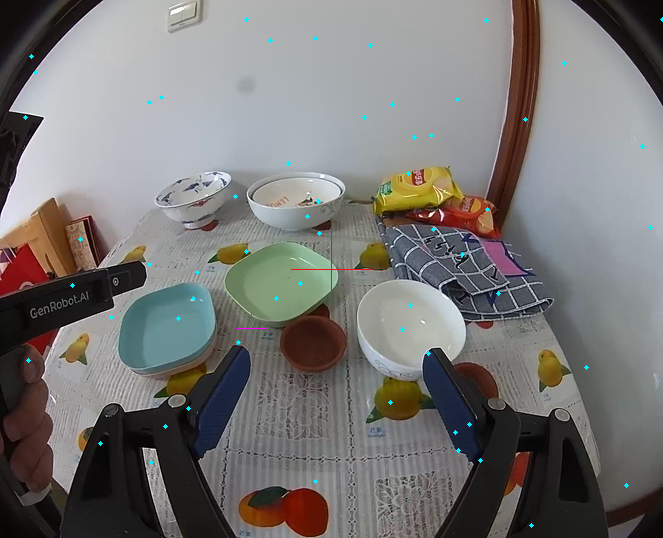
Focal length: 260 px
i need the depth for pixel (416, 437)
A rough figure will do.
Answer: 0.22m.
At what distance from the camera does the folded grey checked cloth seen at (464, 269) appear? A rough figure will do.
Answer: 0.37m.
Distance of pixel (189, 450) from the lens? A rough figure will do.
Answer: 0.05m.
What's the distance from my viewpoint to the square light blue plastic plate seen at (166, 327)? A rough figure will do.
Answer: 0.29m.
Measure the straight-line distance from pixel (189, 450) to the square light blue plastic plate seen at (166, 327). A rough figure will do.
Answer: 0.31m.
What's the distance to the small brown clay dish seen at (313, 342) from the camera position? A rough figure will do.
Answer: 0.29m.
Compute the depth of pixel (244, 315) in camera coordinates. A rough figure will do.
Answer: 0.33m.
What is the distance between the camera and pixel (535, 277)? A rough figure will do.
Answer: 0.34m.
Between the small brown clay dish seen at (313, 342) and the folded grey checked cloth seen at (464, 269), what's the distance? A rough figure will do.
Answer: 0.26m.
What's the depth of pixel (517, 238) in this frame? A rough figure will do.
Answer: 0.55m.
